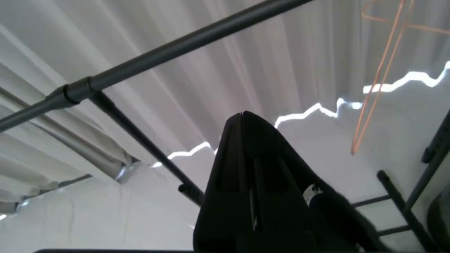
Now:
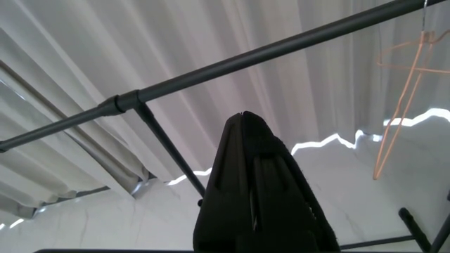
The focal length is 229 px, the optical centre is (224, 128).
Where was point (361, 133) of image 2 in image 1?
[342, 101]
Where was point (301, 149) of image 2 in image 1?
[284, 121]
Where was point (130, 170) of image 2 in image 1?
[111, 156]
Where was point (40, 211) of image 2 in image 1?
[22, 204]
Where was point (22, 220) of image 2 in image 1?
[4, 215]
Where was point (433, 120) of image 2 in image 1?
[411, 85]
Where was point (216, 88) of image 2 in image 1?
[192, 64]
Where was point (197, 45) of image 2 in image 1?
[167, 18]
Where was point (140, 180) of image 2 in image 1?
[123, 164]
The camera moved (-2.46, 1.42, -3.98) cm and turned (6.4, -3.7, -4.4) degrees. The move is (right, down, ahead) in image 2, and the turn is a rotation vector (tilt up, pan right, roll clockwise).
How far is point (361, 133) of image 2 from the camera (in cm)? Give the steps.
In image 1: (342, 101)
Lens distortion: small
Without the rotation = (342, 101) rotated by (-6.4, 3.7, 4.4) degrees = (362, 136)
Shift in y = 136 - 133 = 3 px, too small to triangulate
Estimated depth ≈ 146.4 cm
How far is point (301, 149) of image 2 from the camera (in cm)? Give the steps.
In image 1: (284, 121)
Lens distortion: small
Without the rotation = (284, 121) rotated by (-6.4, 3.7, 4.4) degrees = (300, 152)
Shift in y = 152 - 149 = 3 px, too small to triangulate
Estimated depth ≈ 156.0 cm
